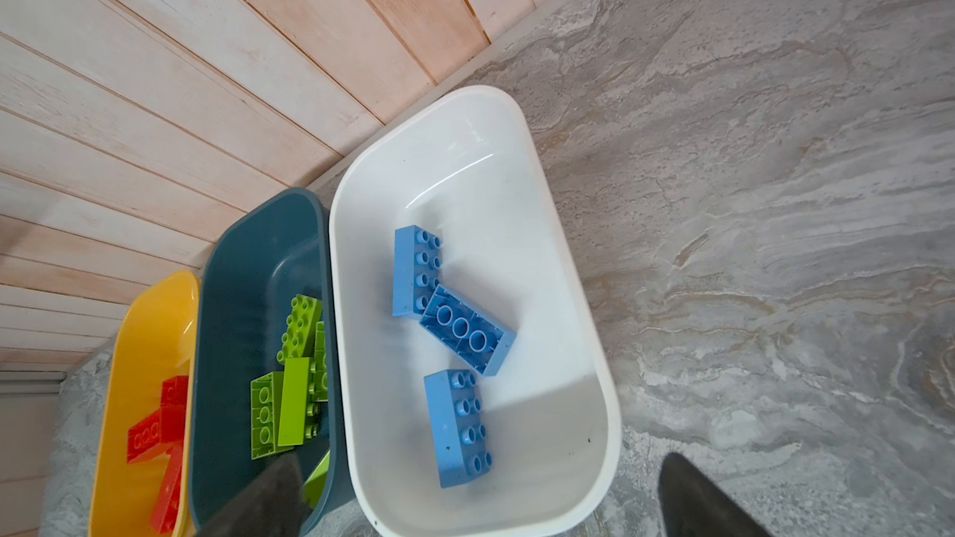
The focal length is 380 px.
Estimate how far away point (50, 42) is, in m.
0.28
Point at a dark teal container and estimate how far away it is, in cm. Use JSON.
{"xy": [267, 263], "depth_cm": 39.0}
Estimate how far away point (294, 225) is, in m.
0.37
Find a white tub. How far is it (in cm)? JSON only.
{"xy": [450, 175], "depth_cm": 31.5}
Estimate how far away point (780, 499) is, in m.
0.19
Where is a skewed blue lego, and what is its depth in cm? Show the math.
Position in the image: (465, 459)
Opposite edges: (433, 431), (481, 423)
Size in pixels = √((481 − 433)² + (431 − 423)²) = 49 px
Physical size ≈ 3.2 cm
Distance from the camera = focal length × physical size ÷ size in pixels = 380 × 3.2 ÷ 49 = 24.8 cm
